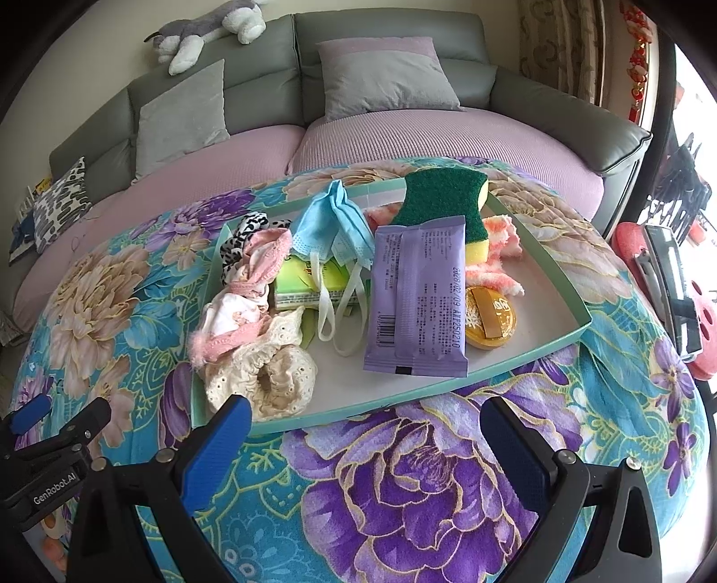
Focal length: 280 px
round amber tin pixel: (490, 321)
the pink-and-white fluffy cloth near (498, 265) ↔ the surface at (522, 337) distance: 7 centimeters.
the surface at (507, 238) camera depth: 20 centimeters.
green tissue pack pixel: (304, 280)
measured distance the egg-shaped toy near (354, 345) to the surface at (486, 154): No egg-shaped toy in this image.
